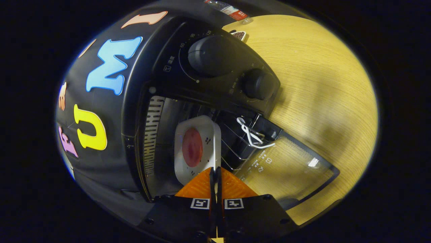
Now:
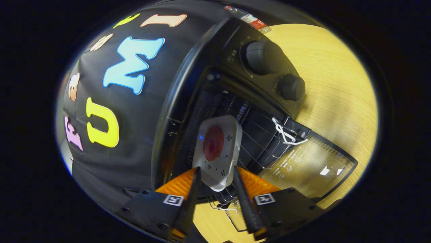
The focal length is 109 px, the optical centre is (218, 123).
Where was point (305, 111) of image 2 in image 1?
[280, 106]
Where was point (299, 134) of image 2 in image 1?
[268, 135]
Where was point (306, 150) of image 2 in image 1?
[282, 148]
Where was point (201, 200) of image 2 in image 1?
hidden
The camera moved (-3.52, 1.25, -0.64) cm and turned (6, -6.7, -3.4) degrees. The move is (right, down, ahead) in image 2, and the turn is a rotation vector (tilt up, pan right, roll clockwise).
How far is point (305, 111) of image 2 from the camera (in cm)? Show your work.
In image 1: (280, 106)
Lens distortion: too large to triangulate
Estimated depth ≈ 15.2 cm
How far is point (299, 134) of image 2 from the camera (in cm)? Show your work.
In image 1: (268, 135)
Lens distortion: too large to triangulate
Estimated depth ≈ 11.6 cm
